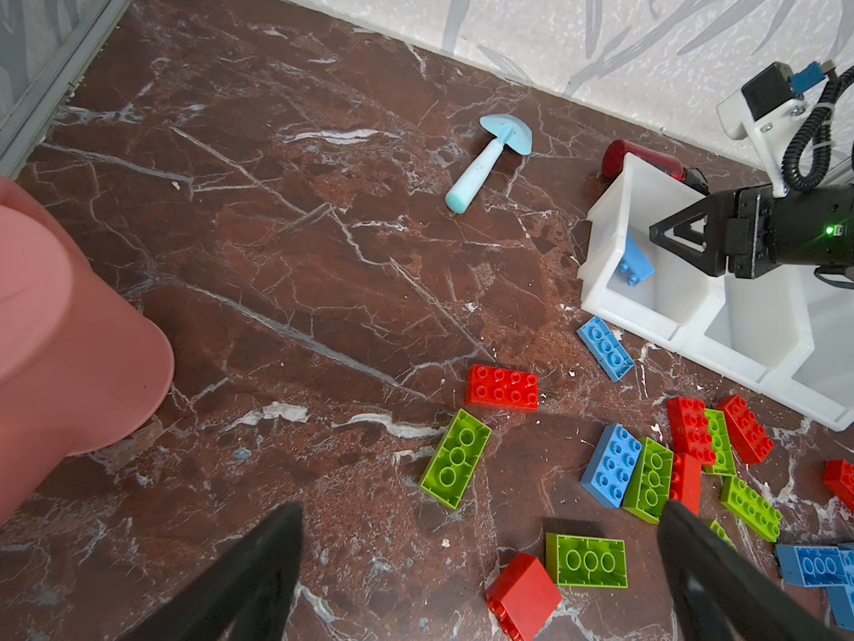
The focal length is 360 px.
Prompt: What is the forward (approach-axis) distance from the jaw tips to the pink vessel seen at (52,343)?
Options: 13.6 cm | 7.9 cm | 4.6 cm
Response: 7.9 cm

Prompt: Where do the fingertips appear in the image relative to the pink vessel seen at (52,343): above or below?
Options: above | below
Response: below

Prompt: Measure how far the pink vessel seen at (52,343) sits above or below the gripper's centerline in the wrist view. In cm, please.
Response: up 0.7 cm

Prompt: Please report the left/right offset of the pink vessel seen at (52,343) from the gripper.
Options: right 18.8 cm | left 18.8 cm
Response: left 18.8 cm

